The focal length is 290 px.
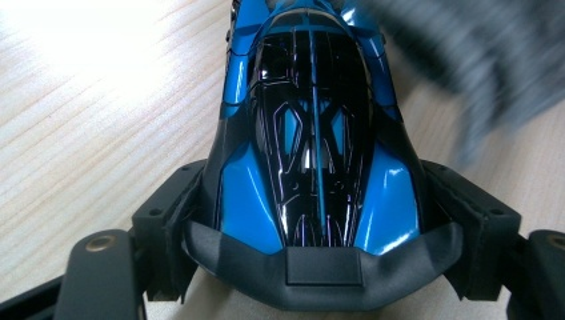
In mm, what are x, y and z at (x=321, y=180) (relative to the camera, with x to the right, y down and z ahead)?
(9, 5, 70)

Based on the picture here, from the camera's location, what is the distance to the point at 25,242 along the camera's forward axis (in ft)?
0.332

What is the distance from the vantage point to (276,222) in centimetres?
6.8

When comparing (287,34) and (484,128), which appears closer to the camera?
(287,34)

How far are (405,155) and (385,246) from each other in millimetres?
25

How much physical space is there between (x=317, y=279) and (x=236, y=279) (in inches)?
0.66

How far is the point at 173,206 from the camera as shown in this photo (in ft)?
0.225

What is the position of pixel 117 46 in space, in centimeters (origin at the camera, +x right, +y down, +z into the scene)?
(-8.8, -6.1, 15.2)

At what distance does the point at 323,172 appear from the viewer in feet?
0.234

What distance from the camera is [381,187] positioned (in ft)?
0.238

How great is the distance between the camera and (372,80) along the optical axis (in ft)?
0.298

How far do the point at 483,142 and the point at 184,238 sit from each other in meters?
0.126

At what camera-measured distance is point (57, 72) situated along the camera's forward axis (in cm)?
14.2

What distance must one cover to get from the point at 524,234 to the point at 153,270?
121 millimetres

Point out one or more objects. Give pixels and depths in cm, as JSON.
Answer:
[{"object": "blue toy car", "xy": [313, 134], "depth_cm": 7.5}]

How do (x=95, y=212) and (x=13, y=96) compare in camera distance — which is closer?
(x=95, y=212)

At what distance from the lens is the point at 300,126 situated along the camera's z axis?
7.6 cm

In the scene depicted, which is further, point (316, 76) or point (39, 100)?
point (39, 100)
